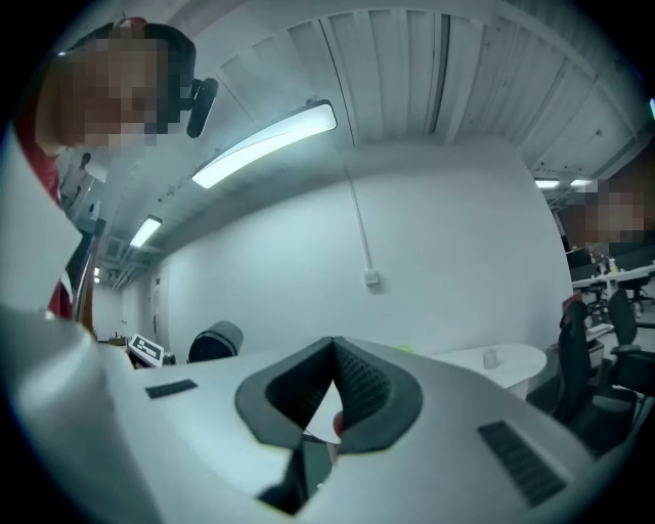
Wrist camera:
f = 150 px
Find which of point (257, 308) and point (393, 261) lies farther from the camera.
point (257, 308)
Has point (287, 153) got more than 2 m of space between it and the camera? Return a boolean.
false
What distance is there between point (393, 261) and point (287, 153)?
1.41 m
Nearer to camera: point (204, 269), or point (279, 241)?
point (279, 241)
Estimate depth: point (377, 293).
1.01 m
how far away is point (383, 156) from the camera in this shot
1.23 m
I'd like to know the distance between point (257, 308) and point (279, 241).
0.62 m
